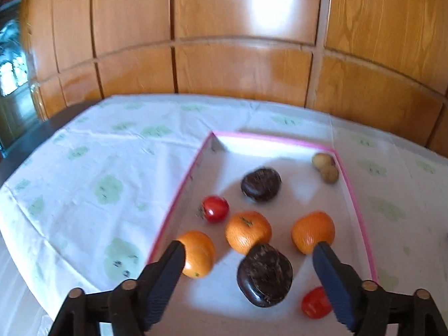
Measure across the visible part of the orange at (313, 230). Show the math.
Actual span ≈ 3.9 cm
Edge pixels: (292, 241), (333, 222)
Apparent span = √((333 - 292)² + (241 - 222)²) = 45 px
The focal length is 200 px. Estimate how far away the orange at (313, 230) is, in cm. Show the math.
Distance from the camera = focal length × actual span / apparent span = 200 × 3.9 / 45 = 17.3 cm
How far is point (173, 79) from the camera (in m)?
0.506
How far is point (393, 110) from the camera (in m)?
0.400
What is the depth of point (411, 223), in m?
0.222
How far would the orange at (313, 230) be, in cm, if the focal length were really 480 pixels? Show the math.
Distance from the camera = focal length × actual span / apparent span = 480 × 3.9 / 45 = 41.6 cm
